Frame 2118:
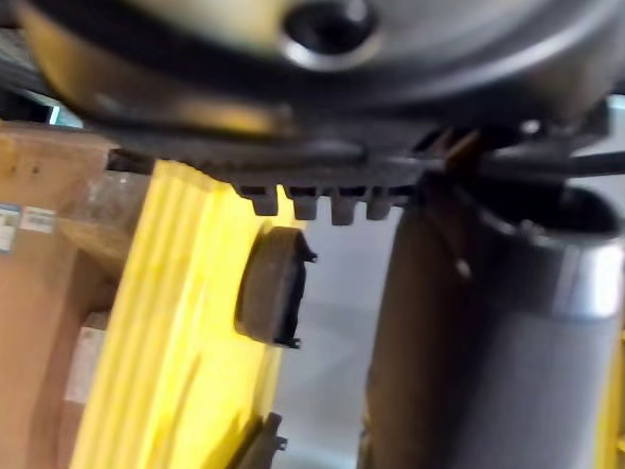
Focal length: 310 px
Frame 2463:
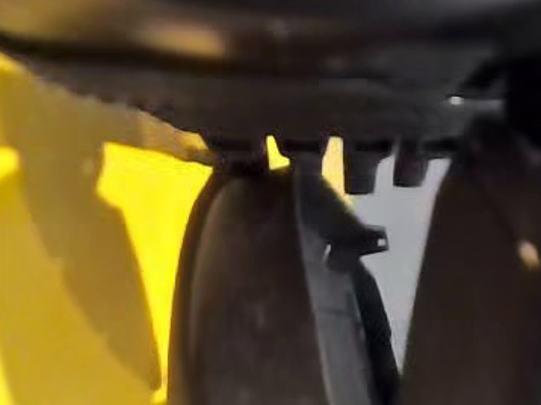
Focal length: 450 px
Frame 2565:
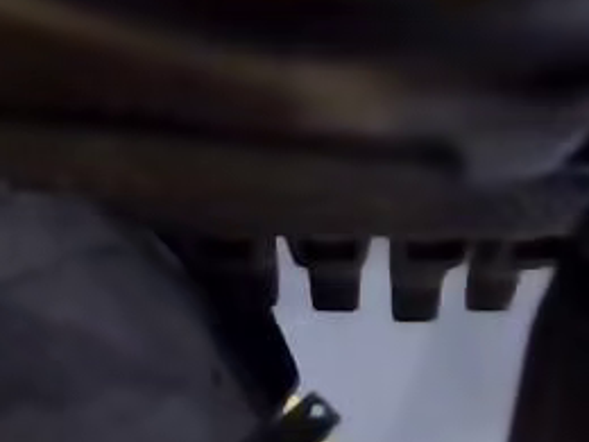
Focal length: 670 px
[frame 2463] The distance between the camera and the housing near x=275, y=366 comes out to 11.8 centimetres.
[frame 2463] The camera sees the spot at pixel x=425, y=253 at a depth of 6.0 centimetres.
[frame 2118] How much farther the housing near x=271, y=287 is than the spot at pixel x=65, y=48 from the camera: 27.8 centimetres.
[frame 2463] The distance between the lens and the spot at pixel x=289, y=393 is 11.6 centimetres.
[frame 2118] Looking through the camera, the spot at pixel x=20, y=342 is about 41.8 centimetres away.
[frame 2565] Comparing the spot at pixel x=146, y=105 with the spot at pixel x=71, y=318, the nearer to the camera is the spot at pixel x=146, y=105.
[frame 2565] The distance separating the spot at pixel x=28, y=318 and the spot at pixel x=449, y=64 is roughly 13.9 centimetres.
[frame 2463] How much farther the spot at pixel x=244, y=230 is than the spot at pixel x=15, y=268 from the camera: 4.4 centimetres.
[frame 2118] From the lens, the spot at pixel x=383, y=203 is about 10.6 centimetres away.
